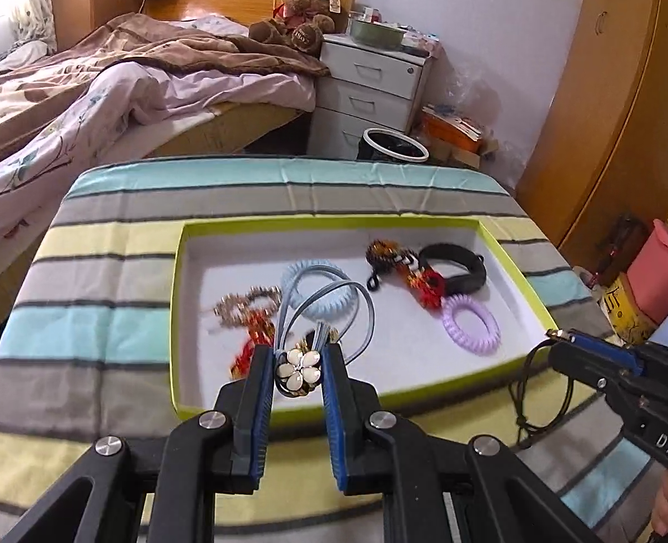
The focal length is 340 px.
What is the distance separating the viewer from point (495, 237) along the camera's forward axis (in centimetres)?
36.8

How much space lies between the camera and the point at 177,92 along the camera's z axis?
73.4cm

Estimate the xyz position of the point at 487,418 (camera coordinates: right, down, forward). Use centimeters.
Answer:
(11.0, 10.3, 20.7)

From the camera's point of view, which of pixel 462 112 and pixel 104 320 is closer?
pixel 104 320

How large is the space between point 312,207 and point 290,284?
114 mm

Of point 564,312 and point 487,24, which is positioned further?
point 487,24

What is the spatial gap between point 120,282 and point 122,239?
2.09 inches

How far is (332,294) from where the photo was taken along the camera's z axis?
0.26 metres

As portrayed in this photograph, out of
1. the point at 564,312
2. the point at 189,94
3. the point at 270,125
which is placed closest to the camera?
the point at 564,312

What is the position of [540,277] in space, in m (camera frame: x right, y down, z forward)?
(0.233, 0.007, 0.335)

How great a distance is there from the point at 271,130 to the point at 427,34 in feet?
3.04

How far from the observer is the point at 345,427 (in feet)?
0.24

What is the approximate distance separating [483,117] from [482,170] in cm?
27.3

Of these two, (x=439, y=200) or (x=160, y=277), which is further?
(x=439, y=200)

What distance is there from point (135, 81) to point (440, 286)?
27.39 inches

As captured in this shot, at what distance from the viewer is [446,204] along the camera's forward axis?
0.40 m

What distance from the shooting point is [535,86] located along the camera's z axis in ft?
4.07

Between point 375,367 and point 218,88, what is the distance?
0.89 m

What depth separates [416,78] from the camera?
3.493 feet

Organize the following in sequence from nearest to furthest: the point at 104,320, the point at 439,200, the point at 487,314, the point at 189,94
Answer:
the point at 104,320
the point at 487,314
the point at 439,200
the point at 189,94

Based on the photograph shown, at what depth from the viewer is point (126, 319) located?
0.20m

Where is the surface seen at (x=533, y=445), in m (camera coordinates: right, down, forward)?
(0.149, 0.125, 0.194)

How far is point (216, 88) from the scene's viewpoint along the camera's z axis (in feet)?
2.65
